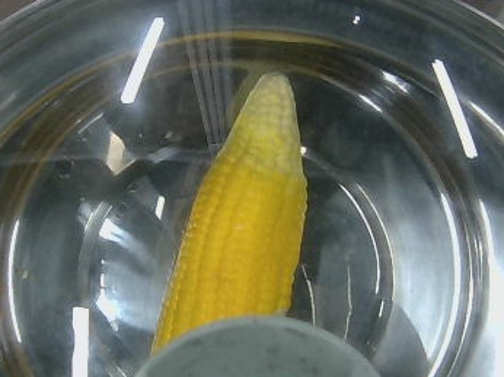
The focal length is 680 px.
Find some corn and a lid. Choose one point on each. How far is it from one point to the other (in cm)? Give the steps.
Corn: at (241, 242), depth ≈ 23.6 cm
Lid: at (481, 249), depth ≈ 25.5 cm
Difference in the image plane ≈ 9.1 cm
Depth difference = 25.5 - 23.6 = 1.9 cm
Straight-line distance = sqrt(difference in the image plane^2 + depth difference^2) = sqrt(9.1^2 + 1.9^2) = 9.3 cm
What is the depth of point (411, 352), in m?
0.284
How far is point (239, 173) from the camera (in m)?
0.239
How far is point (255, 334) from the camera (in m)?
0.154
